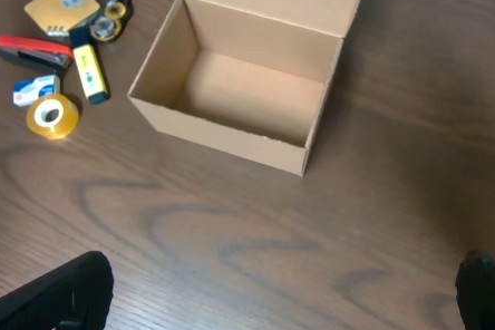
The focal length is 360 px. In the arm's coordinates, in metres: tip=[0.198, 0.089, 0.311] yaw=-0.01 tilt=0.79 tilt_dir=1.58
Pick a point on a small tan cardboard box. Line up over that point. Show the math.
Small tan cardboard box: pixel (229, 91)
Spot straight below the gripper: (283, 283)
Offset right in the picture ≈ -0.073 m
Offset up in the picture ≈ 0.233 m
Picture right, in the arm's axes = (cos(yaw), sin(yaw)) = (cos(-0.01), sin(-0.01)) = (1.000, -0.010)
Picture up, in the arm's axes = (-sin(yaw), cos(yaw)) = (0.010, 1.000)
Move = offset right × picture right + offset up × picture up = -0.073 × (1.000, -0.010) + 0.233 × (0.010, 1.000) = (-0.071, 0.234) m
New position = tip + move = (0.198, 0.089) + (-0.071, 0.234) = (0.127, 0.323) m
Length of the move = √((-0.071)² + 0.234²) = 0.245 m
Lined up before the move (within 0.02 m)? 0.245 ≥ 0.02, so no
